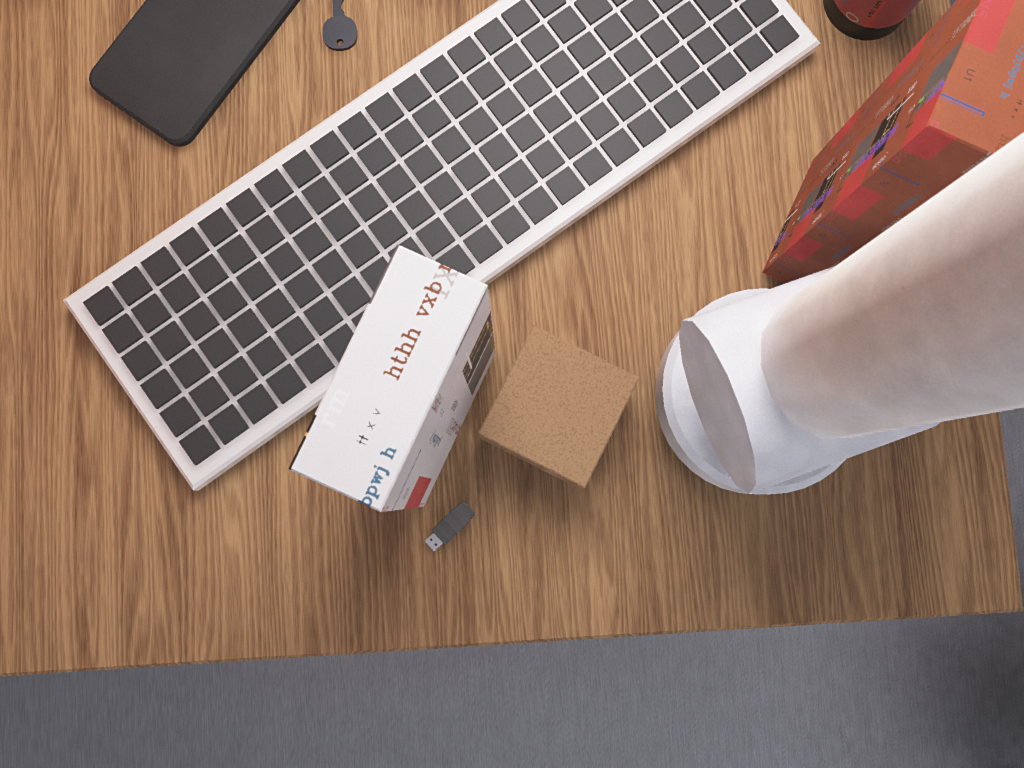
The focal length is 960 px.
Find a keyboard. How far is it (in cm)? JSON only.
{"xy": [421, 181], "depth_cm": 53.7}
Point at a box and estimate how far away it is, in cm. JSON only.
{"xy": [401, 386], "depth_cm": 36.2}
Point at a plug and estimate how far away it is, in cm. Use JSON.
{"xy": [450, 525], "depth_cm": 52.7}
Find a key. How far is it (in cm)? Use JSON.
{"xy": [339, 29], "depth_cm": 56.2}
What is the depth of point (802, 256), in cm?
49.7
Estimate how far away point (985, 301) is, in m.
0.214
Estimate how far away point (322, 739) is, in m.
1.393
